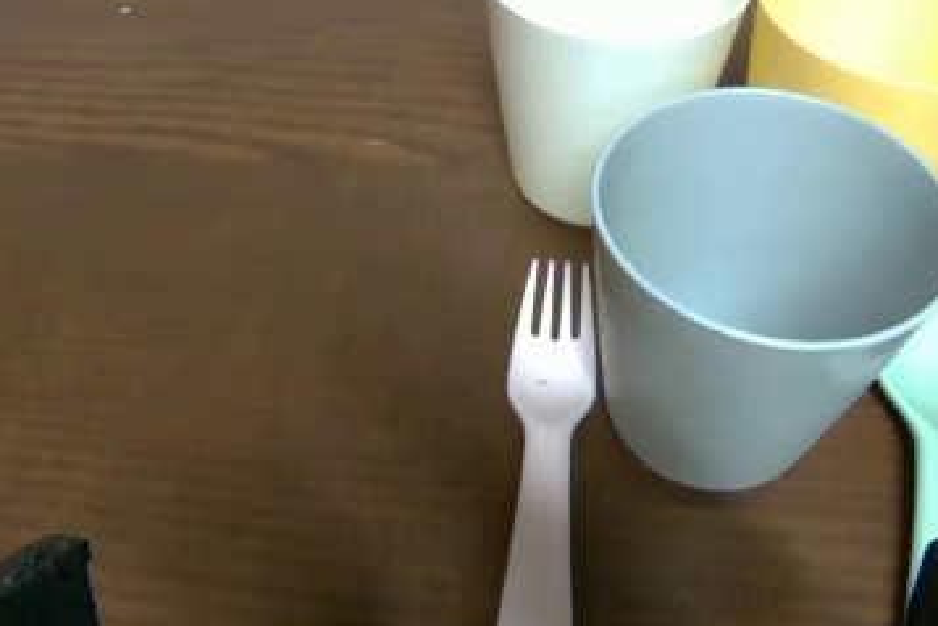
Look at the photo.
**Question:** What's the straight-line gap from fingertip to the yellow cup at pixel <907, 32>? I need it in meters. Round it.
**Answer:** 0.23 meters

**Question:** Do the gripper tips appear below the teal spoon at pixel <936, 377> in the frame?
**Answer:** yes

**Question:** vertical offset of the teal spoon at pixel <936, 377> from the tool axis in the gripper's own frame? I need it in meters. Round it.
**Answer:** down 0.06 meters

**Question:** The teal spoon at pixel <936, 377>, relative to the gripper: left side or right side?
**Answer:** right

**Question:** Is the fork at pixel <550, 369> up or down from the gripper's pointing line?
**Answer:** down

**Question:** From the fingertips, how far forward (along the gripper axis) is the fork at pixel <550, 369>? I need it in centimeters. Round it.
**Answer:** 14 centimeters

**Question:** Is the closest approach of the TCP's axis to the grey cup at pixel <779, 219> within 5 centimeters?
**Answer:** no

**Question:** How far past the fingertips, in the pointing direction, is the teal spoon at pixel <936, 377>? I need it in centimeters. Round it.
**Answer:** 13 centimeters

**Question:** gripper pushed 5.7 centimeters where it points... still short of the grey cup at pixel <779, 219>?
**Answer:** yes

